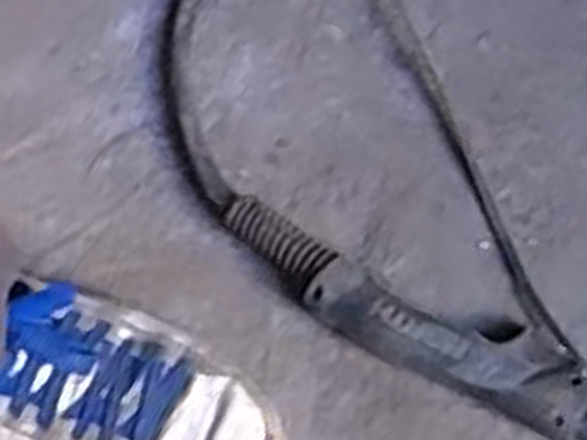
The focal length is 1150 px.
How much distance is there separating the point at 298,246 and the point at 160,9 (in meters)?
0.246

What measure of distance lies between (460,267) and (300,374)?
123mm

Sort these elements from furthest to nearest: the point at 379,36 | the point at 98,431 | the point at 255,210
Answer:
the point at 379,36 > the point at 255,210 > the point at 98,431

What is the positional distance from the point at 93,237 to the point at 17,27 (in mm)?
197

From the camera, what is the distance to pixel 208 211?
785 mm

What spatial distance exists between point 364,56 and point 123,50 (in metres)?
0.181

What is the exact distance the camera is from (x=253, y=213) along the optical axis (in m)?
0.752

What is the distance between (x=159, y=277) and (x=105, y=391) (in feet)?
0.368

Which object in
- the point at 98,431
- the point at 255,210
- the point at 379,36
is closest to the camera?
the point at 98,431

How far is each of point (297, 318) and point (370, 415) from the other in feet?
0.261

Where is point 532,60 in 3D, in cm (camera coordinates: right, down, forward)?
(16.8, -11.3, 79.8)

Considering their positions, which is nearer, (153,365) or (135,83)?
(153,365)

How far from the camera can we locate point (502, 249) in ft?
2.435

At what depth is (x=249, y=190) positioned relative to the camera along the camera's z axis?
2.582ft

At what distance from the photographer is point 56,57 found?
0.872 metres

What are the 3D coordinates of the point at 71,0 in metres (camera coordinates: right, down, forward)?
(-0.167, -0.167, 0.900)

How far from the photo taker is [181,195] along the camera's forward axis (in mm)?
796

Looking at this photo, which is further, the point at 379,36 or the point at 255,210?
the point at 379,36

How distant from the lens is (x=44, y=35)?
88.6cm

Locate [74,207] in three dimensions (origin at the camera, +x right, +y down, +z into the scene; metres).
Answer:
(-0.146, -0.009, 0.805)

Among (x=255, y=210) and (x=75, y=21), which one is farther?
(x=75, y=21)

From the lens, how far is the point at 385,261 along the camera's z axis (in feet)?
2.479

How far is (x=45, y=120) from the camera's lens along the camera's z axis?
2.779 ft
